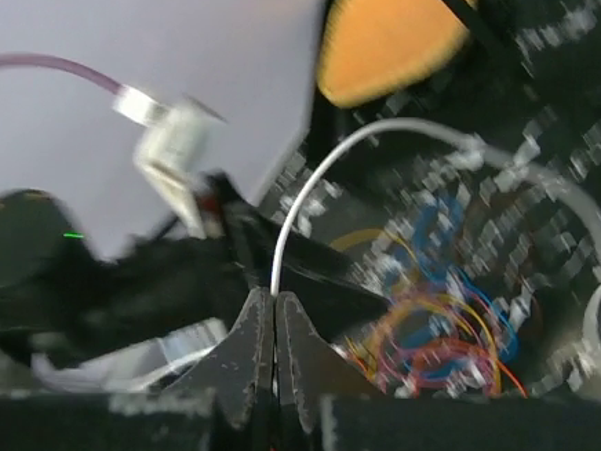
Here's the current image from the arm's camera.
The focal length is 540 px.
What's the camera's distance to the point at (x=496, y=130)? 53.7 centimetres or so.
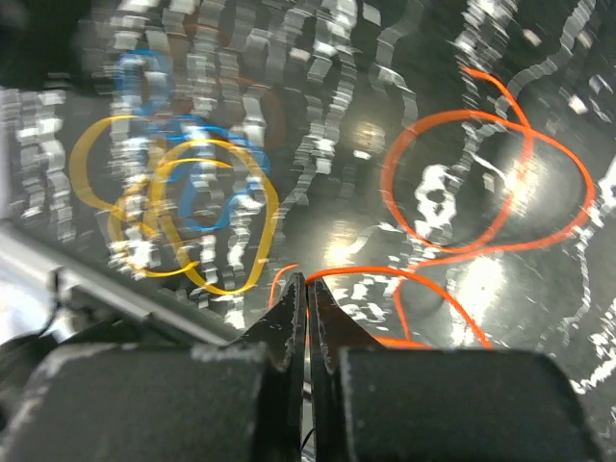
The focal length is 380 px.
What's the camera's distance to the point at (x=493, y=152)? 24.7 centimetres or so.
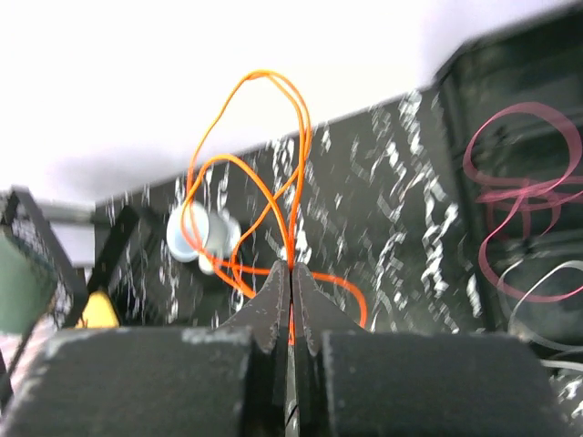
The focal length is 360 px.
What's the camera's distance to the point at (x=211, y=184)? 66.4 centimetres or so.
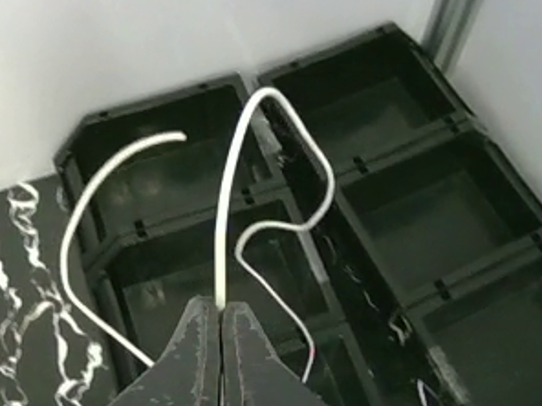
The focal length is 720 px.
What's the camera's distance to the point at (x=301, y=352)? 52.8 centimetres or so.
